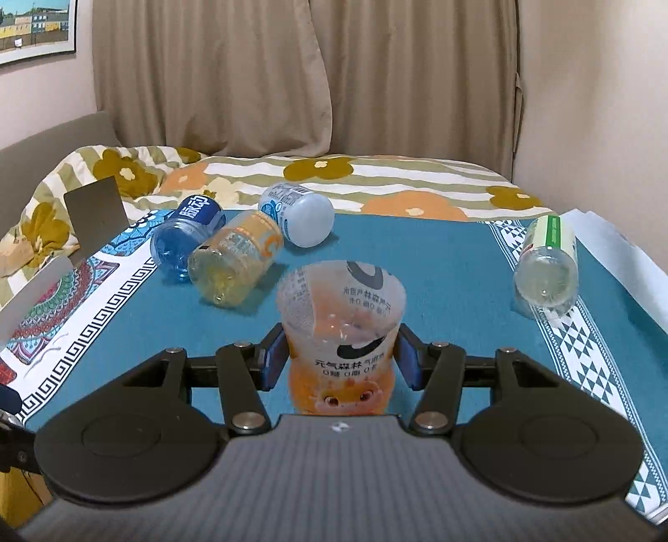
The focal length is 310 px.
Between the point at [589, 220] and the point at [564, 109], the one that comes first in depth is the point at [589, 220].
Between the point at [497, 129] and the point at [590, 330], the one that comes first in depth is the point at [590, 330].
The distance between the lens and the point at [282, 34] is 107.4 cm.
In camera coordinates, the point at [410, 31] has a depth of 108.6 cm.
